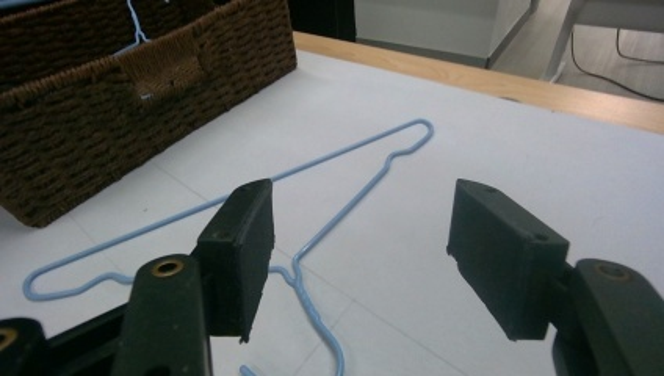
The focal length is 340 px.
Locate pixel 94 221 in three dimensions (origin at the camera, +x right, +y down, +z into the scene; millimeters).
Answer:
(-224, 33, 320)

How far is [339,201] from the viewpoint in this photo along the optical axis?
305 mm

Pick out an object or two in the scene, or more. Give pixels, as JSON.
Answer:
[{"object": "flat hanger", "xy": [345, 180]}]

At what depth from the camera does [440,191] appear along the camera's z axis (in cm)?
30.0

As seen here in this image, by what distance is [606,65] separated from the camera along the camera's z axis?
1623 mm

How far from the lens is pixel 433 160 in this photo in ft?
1.08

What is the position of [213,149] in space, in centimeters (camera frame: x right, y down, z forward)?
(-13.2, -4.2, 38.1)

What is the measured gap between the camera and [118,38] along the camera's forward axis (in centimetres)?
52.7

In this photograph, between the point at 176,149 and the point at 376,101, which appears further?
the point at 376,101

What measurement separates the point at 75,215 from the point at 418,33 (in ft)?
5.76

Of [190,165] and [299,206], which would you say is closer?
[299,206]

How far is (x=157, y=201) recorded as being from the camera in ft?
1.09

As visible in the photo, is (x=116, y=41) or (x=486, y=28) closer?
(x=116, y=41)

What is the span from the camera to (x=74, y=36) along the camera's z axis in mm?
485

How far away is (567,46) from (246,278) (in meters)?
2.25

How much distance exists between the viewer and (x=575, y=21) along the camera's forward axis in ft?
4.54

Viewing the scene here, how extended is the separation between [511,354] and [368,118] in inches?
10.58
